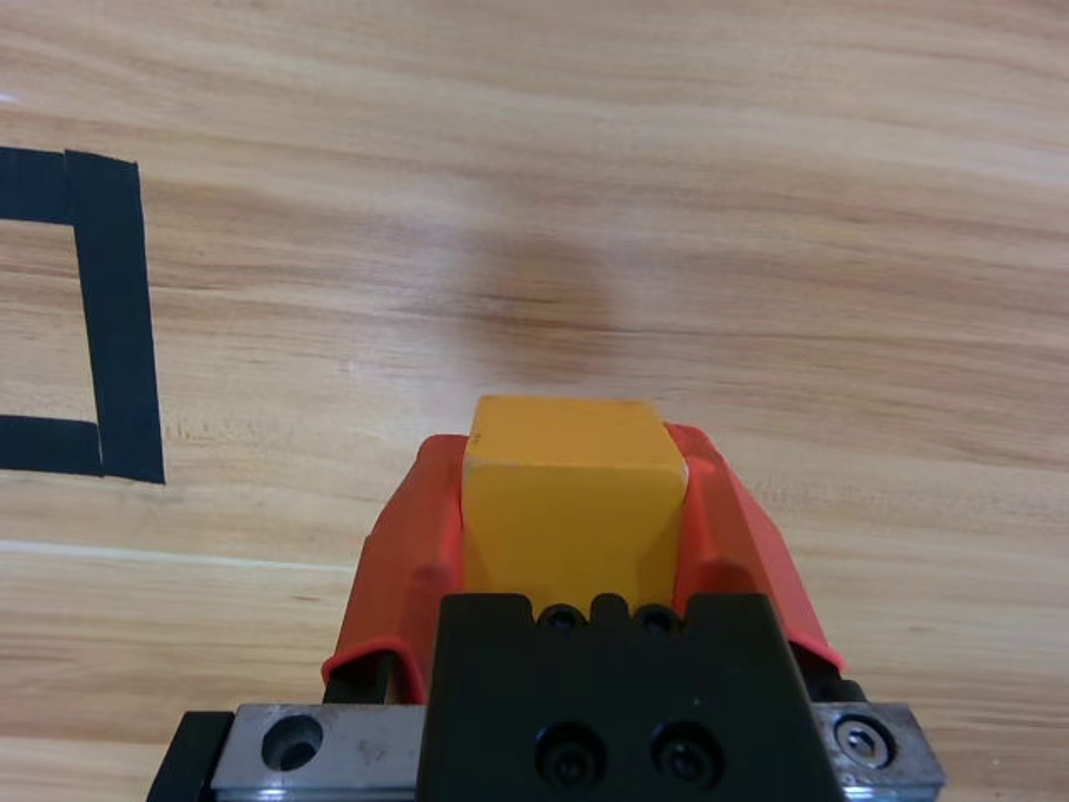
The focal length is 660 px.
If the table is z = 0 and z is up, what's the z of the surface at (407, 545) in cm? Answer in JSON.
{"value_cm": 10.9}

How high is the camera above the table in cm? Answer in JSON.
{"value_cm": 20.1}

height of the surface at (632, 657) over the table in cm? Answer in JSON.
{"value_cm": 14.2}

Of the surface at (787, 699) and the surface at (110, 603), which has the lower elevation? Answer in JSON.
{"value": "surface at (110, 603)"}

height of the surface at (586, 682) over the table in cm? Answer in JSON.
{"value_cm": 14.5}

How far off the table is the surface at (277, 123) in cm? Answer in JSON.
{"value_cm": 0.0}

